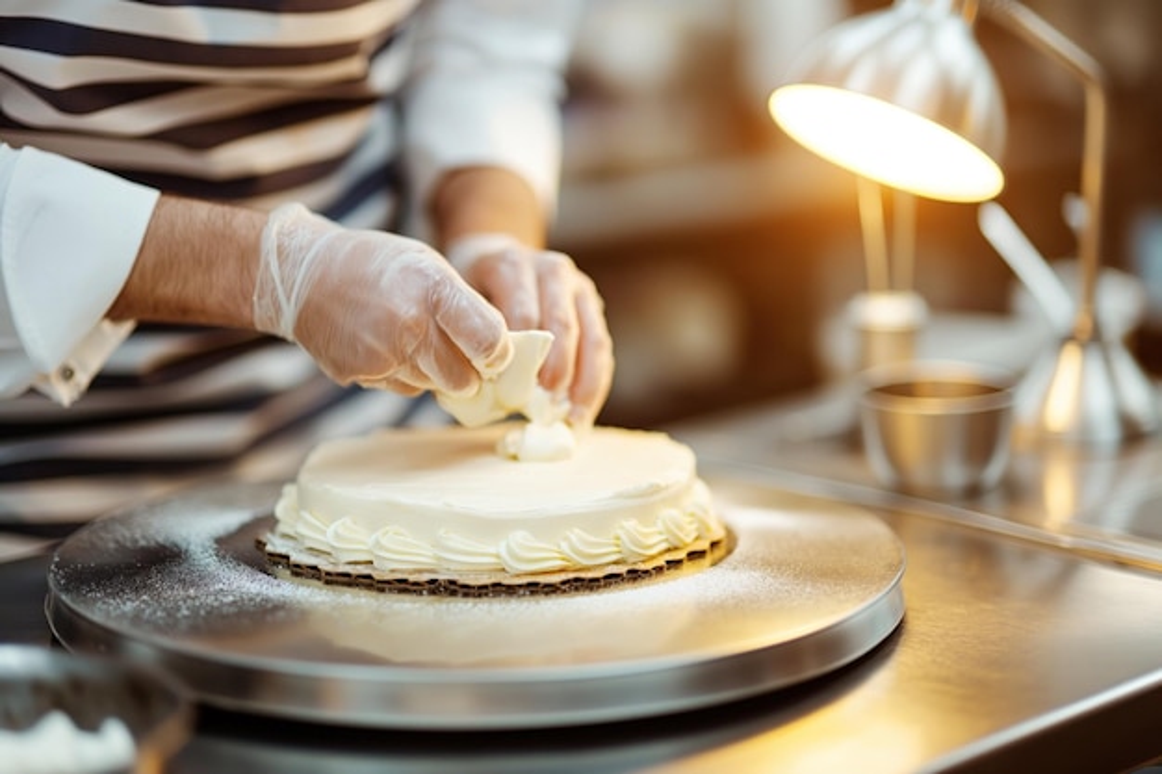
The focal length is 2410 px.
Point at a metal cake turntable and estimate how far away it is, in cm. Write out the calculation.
Location: (477, 646)
Edge pixels: (47, 609), (901, 617)
Size in pixels = sqrt((901 - 47)**2 + (617 - 609)**2) = 854 px
Physical size ~ 31.9 cm
Distance from the camera = focal length * physical size / size in pixels = 2410 * 31.9 / 854 = 90.0 cm
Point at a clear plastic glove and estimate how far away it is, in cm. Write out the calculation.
Location: (374, 307)
Edge pixels: (262, 255), (503, 366)
Size in pixels = sqrt((503 - 262)**2 + (366 - 255)**2) = 265 px
Physical size ~ 11.0 cm
Distance from the camera = focal length * physical size / size in pixels = 2410 * 11.0 / 265 = 100.0 cm
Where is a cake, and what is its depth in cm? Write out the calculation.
Location: (492, 511)
Edge pixels: (277, 515), (711, 507)
Size in pixels = sqrt((711 - 277)**2 + (515 - 507)**2) = 434 px
Physical size ~ 17.7 cm
Distance from the camera = focal length * physical size / size in pixels = 2410 * 17.7 / 434 = 98.3 cm
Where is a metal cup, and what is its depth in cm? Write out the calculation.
Location: (938, 427)
Edge pixels: (860, 418), (1010, 435)
Size in pixels = sqrt((1010 - 860)**2 + (435 - 418)**2) = 151 px
Physical size ~ 7.5 cm
Distance from the camera = focal length * physical size / size in pixels = 2410 * 7.5 / 151 = 119.7 cm
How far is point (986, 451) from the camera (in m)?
1.188
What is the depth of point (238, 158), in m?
1.179
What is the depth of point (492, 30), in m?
1.355
